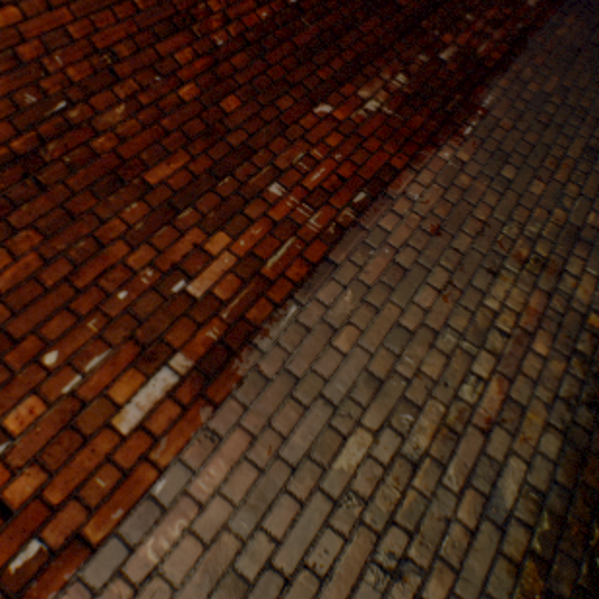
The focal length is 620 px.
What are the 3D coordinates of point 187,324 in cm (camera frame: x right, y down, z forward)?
(-47, 9, 265)

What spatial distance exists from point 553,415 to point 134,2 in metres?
2.93

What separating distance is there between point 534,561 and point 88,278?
2.02 meters

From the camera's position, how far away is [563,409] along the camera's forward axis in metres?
2.85

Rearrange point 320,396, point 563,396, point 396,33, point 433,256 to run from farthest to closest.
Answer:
point 396,33
point 433,256
point 563,396
point 320,396

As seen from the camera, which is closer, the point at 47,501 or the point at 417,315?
the point at 47,501

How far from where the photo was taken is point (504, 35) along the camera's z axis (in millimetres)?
4796

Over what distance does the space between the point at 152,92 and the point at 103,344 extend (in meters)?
1.42

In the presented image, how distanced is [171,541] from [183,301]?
0.94 meters

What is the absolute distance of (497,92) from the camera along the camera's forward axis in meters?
4.28

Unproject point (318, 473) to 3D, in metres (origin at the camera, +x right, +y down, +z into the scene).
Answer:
(0.07, 0.63, 2.44)

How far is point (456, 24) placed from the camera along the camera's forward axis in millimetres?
4694

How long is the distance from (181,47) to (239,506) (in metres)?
2.41

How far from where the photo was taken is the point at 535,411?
2.82m

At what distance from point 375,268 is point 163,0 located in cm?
194

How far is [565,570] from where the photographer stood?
96.7 inches

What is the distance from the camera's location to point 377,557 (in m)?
2.33

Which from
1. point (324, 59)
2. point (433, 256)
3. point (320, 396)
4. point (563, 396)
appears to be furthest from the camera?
point (324, 59)

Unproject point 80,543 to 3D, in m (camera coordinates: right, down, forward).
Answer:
(-0.71, 0.76, 2.13)

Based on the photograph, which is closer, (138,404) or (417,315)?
(138,404)

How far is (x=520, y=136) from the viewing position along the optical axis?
4018 millimetres

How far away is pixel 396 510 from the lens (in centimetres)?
244

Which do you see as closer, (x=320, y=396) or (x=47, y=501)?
(x=47, y=501)
